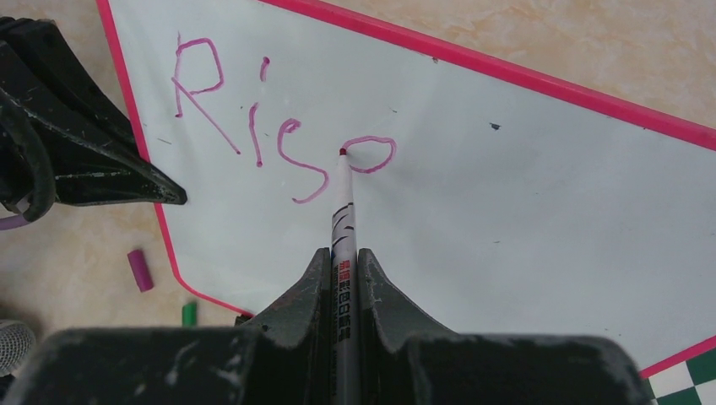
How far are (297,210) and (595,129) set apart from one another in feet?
0.51

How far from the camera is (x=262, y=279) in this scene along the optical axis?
0.29m

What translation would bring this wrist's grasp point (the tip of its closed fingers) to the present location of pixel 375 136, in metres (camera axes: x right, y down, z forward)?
(0.012, -0.053, 0.022)

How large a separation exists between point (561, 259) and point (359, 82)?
0.14 meters

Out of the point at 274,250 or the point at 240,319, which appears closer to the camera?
the point at 274,250

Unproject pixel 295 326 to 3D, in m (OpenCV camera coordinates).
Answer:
(-0.012, 0.024, 0.072)

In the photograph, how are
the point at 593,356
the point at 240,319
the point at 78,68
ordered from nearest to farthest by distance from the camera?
the point at 593,356, the point at 78,68, the point at 240,319

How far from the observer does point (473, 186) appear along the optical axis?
0.570 ft

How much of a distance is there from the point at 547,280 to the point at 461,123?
0.354 ft

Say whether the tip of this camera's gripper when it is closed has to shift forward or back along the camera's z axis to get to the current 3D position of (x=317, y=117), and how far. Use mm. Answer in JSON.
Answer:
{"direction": "forward", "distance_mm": 24}

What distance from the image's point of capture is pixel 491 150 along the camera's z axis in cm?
15.9

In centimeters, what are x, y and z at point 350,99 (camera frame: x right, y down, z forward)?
(-0.3, -4.7, 16.2)

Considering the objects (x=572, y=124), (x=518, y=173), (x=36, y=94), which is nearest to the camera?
(x=572, y=124)

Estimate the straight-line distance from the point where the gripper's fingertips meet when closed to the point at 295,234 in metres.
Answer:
0.10

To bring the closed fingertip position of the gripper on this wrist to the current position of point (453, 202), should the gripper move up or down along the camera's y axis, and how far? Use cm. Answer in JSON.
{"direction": "up", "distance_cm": 2.2}

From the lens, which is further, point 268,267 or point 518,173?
point 268,267

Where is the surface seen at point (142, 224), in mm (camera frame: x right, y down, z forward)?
(-218, 20, 366)

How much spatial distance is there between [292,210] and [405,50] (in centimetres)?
11.9

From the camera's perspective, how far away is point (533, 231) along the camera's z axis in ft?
0.59

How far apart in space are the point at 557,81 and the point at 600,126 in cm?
2.5

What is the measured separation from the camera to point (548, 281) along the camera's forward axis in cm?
20.1

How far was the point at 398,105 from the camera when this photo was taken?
6.19 inches

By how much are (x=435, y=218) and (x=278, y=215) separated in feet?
0.32

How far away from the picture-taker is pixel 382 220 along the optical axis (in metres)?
0.21

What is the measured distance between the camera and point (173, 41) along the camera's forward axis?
0.17 m

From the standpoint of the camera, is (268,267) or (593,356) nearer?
(593,356)

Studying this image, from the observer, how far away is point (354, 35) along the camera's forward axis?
14.3 centimetres
